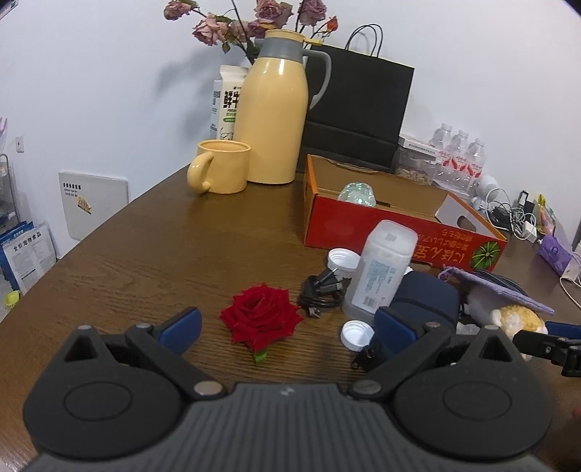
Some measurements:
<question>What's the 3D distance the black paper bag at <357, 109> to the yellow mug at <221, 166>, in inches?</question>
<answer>14.2 in.</answer>
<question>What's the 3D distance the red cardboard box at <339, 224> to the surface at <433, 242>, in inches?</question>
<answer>5.4 in.</answer>
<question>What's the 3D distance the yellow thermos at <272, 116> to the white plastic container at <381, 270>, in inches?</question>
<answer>14.4 in.</answer>
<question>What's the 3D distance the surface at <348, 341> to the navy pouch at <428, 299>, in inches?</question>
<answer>3.5 in.</answer>
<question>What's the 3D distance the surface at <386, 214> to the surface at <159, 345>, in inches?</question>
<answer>11.6 in.</answer>
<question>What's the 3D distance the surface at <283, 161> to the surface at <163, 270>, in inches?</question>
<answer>13.0 in.</answer>
